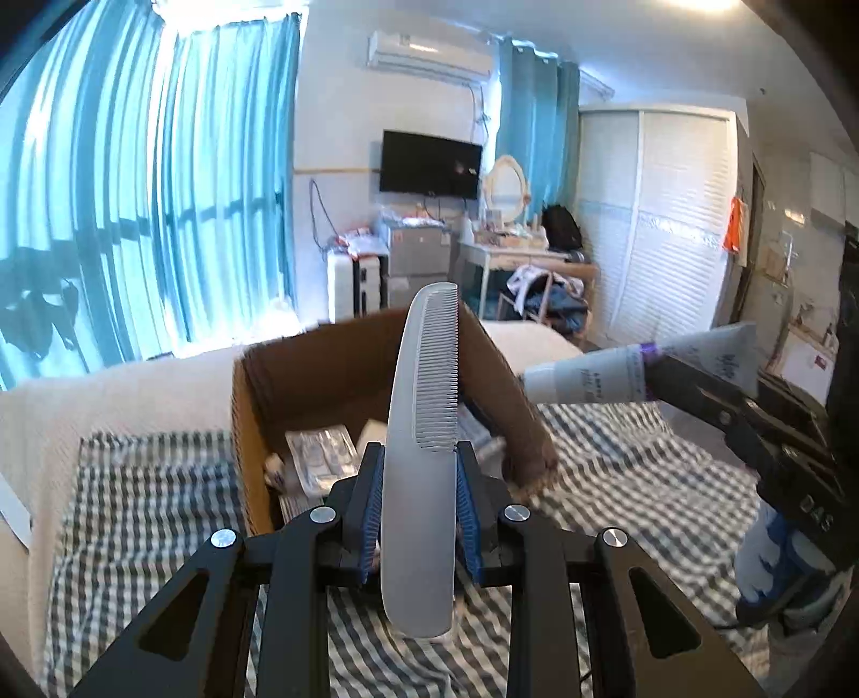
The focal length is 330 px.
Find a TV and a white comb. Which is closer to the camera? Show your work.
TV: pixel (430, 164), depth: about 186.0 cm
White comb: pixel (424, 408), depth: about 11.6 cm
Depths: 11.6 < 186.0
Answer: white comb
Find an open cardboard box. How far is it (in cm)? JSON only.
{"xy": [301, 376], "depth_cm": 35.9}
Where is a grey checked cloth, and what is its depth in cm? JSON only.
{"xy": [618, 484], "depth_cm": 35.2}
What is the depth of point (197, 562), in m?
0.055
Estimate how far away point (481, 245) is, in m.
2.013
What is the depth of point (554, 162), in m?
2.138
